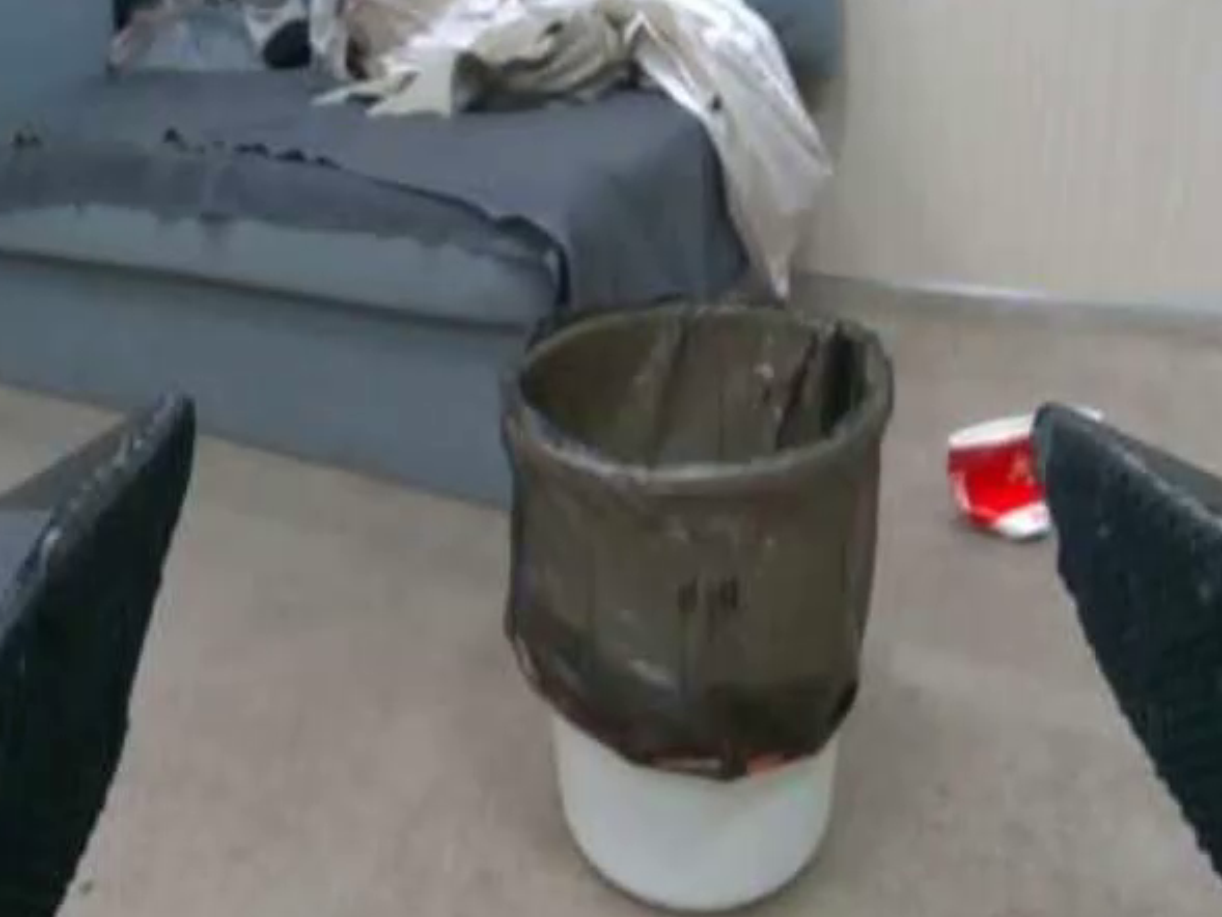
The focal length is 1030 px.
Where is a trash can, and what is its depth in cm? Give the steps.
Location: (708, 675)
Opposite edges: (512, 585), (866, 623)
Span in pixels = √((866 − 512)² + (623 − 585)²) = 356 px
True span ≈ 21.8 cm
Distance from the camera = focal length × true span ÷ span in pixels = 1030 × 21.8 ÷ 356 = 63.1 cm
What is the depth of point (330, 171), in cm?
109.5
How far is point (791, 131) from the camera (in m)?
1.29
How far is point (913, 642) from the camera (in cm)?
86.6
